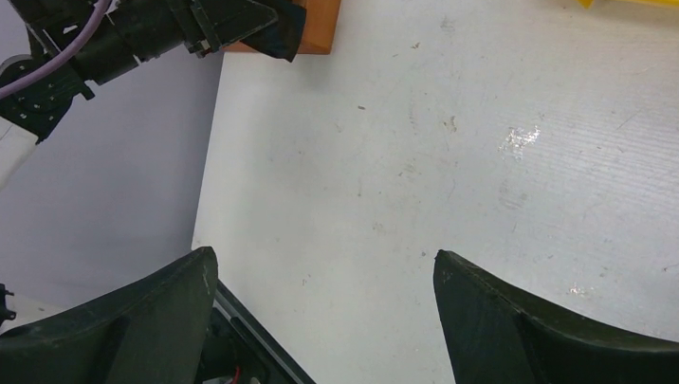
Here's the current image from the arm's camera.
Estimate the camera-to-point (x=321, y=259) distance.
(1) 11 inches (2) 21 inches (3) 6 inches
2
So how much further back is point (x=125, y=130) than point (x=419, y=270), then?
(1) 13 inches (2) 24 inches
1
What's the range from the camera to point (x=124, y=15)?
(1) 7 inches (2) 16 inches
2
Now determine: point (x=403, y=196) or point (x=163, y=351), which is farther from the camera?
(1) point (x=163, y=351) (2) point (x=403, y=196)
2
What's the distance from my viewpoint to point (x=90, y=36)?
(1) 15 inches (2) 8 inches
1
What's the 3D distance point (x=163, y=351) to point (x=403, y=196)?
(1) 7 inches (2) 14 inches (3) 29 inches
2
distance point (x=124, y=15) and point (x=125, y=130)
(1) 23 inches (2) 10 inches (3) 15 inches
3
